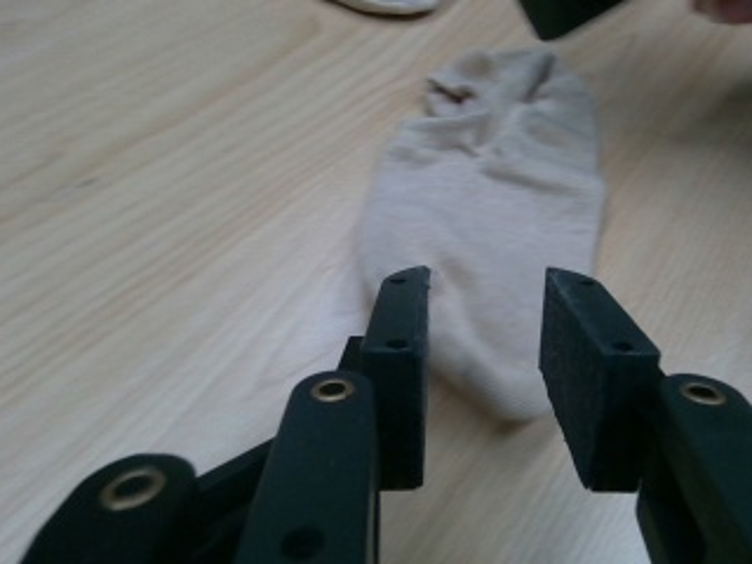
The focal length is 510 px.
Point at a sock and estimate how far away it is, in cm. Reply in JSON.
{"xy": [482, 210], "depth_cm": 18.4}
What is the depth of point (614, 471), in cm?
7.8
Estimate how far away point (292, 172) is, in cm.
19.4
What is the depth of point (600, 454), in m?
0.078
